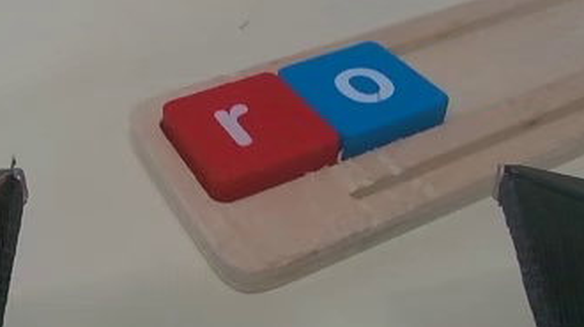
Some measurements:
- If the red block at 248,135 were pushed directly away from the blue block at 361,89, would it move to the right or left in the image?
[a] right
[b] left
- [b]
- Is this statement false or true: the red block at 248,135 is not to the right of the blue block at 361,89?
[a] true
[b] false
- [a]
